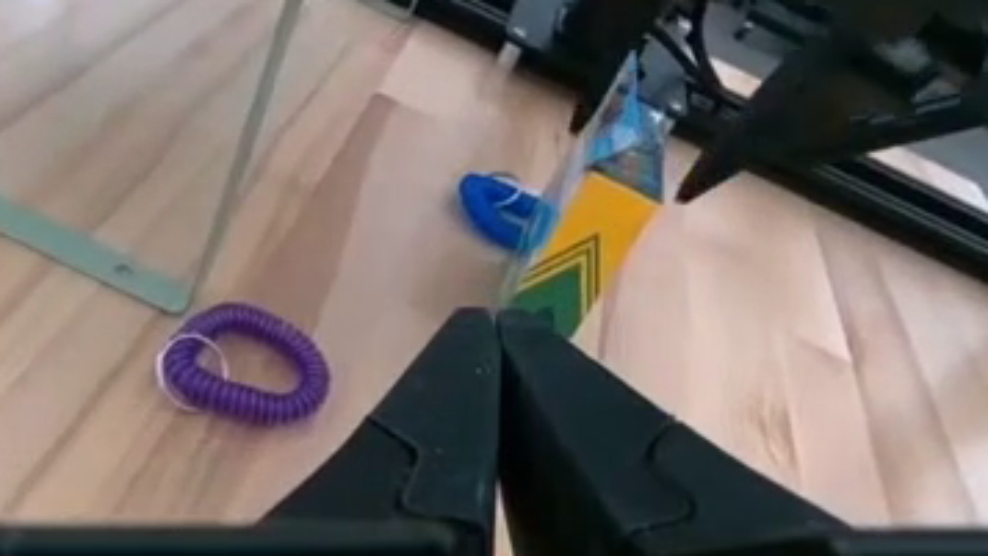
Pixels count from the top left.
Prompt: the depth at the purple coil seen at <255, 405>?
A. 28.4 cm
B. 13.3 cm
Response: A

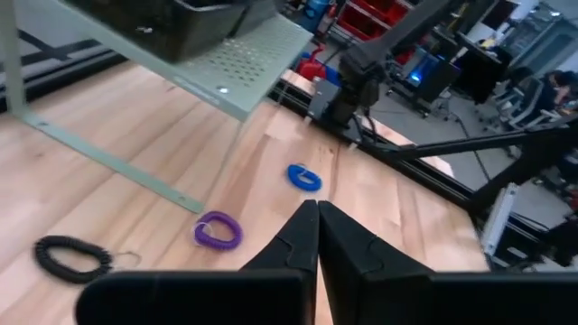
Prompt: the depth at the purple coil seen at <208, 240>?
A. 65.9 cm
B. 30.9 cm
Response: B

